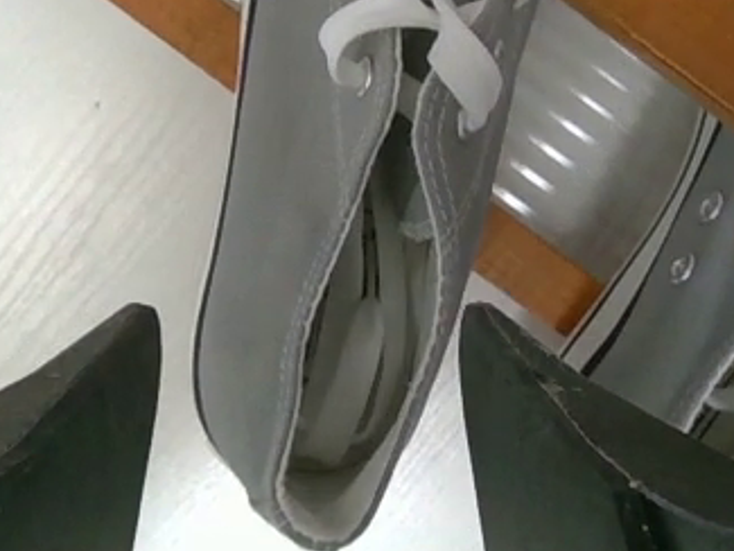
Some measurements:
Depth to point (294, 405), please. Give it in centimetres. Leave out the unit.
19.7
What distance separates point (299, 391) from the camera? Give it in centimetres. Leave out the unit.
20.0
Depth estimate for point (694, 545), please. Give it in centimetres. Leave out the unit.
6.4
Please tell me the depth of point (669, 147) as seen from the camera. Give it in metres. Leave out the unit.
0.288
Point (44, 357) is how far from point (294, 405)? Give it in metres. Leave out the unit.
0.127
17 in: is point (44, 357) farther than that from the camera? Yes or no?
No.
